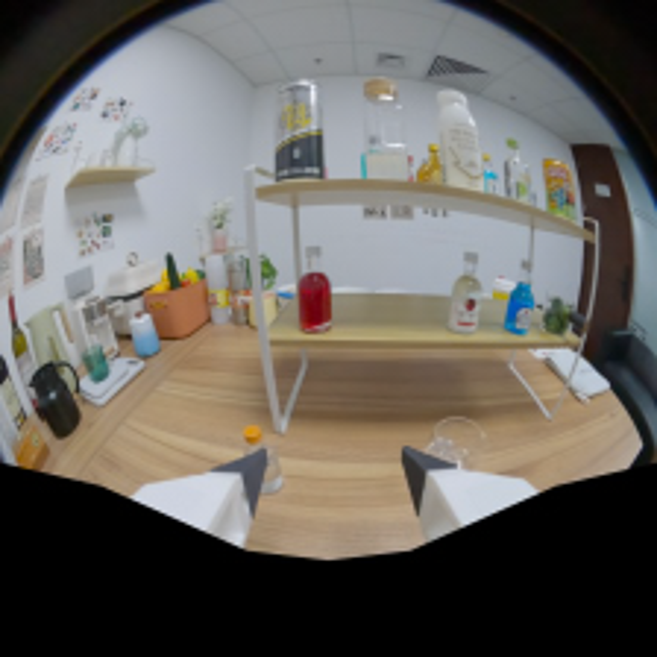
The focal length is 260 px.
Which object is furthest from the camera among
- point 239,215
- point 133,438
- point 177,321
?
point 239,215

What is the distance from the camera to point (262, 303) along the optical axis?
27.3 cm

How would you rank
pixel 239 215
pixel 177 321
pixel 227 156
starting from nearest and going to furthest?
pixel 177 321 → pixel 227 156 → pixel 239 215

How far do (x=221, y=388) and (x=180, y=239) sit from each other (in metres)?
1.026

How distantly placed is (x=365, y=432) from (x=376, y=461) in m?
0.057

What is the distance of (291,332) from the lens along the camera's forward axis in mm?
305

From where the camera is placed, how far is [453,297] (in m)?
0.281

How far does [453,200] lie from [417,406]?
1.050ft

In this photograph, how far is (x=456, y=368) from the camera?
501 mm

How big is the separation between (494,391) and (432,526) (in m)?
0.446

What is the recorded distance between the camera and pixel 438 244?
1.904 metres

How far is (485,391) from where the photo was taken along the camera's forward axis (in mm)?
417

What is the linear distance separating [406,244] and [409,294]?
169.7 centimetres

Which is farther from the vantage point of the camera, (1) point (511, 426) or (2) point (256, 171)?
(1) point (511, 426)

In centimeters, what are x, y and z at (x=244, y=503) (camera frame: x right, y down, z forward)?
(-3.6, 7.5, 8.9)

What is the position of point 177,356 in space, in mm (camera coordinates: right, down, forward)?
(-391, 68, 580)

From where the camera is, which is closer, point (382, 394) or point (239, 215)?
point (382, 394)

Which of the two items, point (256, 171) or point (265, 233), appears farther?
point (265, 233)

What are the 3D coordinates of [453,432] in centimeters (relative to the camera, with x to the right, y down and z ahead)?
(15.3, 12.6, 27.1)

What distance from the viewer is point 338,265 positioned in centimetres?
207.5

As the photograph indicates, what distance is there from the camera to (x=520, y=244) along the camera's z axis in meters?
1.771

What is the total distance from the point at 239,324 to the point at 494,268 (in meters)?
2.170

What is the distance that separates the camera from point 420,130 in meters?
1.523
